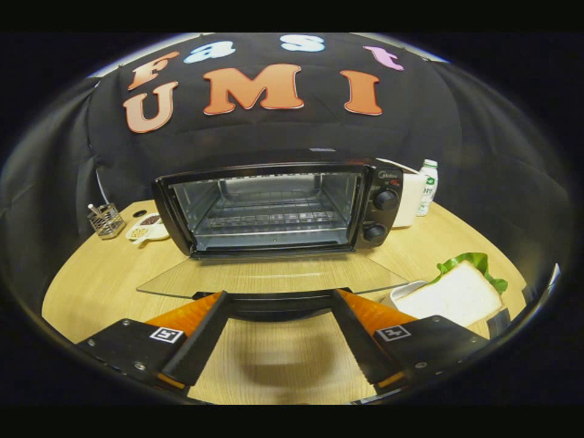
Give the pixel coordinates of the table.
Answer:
[94,286]

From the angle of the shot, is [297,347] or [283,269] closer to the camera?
[297,347]

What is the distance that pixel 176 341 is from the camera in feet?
0.204

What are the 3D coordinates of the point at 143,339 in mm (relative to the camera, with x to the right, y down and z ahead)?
(-68, 63, 55)

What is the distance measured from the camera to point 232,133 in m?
0.709

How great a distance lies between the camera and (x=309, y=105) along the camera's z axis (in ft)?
2.129

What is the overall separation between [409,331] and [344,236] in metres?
0.281

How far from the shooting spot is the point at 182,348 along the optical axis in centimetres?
6.1

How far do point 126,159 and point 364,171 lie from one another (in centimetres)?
109.3

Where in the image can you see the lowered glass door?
(271, 277)

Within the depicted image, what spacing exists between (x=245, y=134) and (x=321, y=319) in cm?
75.8

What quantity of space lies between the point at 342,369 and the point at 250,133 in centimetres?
83.7

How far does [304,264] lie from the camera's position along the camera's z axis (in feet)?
1.112

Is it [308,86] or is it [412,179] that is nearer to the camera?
[412,179]

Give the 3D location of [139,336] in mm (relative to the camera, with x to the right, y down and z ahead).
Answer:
(-72, 63, 56)

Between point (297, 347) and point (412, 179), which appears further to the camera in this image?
point (412, 179)

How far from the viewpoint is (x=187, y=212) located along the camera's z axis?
0.302 metres

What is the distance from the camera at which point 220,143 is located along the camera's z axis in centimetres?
73.2

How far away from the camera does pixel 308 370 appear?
0.525 feet
